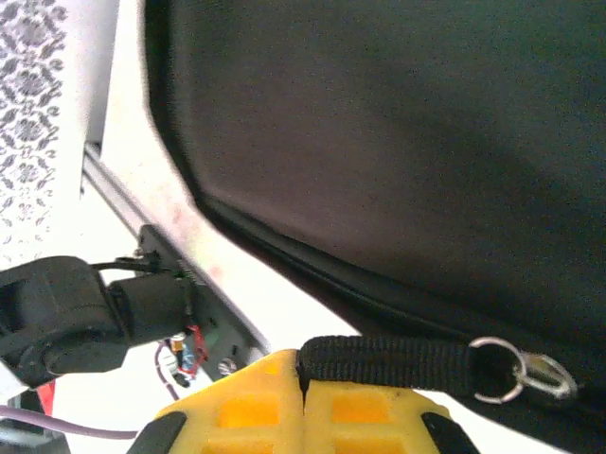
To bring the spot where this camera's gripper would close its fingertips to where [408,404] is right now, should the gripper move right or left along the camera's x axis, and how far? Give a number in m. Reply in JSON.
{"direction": "right", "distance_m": 0.018}

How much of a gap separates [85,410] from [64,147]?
0.433 m

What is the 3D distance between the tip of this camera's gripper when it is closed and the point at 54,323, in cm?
22.8

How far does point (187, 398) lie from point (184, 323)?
29.0 centimetres

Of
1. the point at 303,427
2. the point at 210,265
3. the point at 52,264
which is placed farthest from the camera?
the point at 210,265

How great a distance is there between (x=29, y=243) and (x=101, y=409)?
0.273 metres

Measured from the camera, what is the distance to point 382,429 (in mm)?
59

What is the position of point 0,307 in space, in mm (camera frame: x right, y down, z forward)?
(-204, 52, 249)

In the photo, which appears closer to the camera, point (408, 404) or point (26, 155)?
point (408, 404)

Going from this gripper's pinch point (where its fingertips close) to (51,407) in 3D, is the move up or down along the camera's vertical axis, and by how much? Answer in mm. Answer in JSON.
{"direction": "down", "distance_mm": 312}

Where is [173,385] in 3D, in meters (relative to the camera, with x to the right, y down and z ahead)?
(-0.138, 0.165, 0.395)

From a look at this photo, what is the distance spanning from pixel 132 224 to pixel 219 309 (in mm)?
196

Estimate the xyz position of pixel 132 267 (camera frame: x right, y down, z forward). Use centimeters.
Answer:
(-16.3, 3.5, 35.4)

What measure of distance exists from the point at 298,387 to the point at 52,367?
0.843 feet

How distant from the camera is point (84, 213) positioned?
1.812 feet

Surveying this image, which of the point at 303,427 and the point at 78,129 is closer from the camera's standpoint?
the point at 303,427

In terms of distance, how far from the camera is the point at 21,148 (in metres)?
0.480

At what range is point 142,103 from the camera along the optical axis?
400mm

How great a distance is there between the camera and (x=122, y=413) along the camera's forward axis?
1.665 feet

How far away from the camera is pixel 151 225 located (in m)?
0.405

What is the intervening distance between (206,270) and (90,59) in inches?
13.81

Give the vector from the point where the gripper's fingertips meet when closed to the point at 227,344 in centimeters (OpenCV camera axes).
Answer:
(-6.5, 6.2, 22.4)

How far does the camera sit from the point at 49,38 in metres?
0.443

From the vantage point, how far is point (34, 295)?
258 mm

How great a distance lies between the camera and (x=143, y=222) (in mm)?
422

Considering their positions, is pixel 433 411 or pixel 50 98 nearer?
pixel 433 411

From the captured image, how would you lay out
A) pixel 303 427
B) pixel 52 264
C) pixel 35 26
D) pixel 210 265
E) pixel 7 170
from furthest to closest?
pixel 7 170, pixel 35 26, pixel 210 265, pixel 52 264, pixel 303 427
